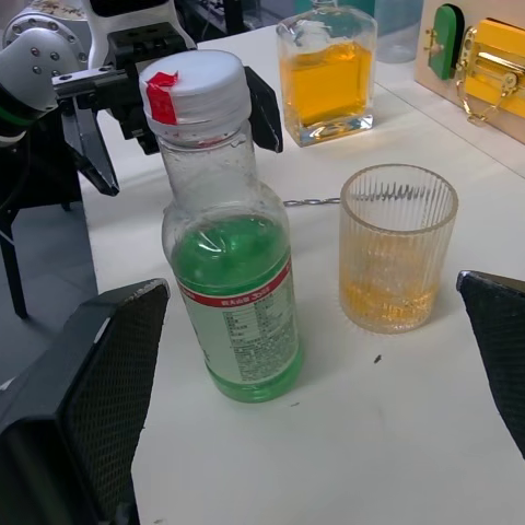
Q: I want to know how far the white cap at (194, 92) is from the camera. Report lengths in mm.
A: 140 mm
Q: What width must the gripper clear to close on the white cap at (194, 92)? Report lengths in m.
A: 0.036 m
